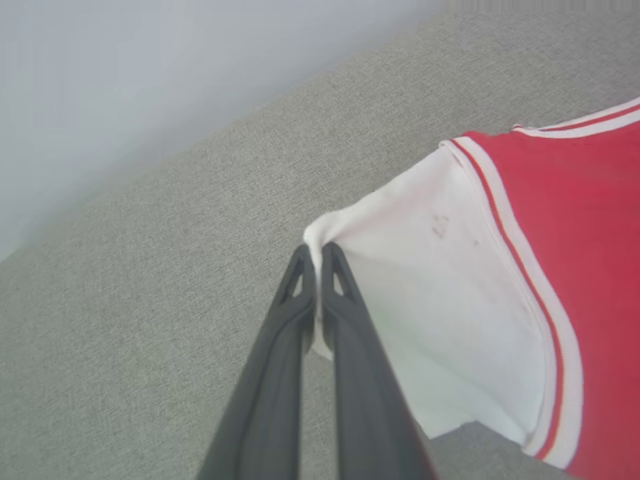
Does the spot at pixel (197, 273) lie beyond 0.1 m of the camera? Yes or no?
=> Yes
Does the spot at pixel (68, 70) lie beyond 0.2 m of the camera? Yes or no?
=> Yes
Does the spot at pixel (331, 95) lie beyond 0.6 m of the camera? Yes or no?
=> No
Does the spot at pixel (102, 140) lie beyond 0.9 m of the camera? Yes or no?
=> No
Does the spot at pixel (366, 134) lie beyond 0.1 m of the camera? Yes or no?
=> Yes
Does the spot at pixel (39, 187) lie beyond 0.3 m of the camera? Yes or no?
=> Yes
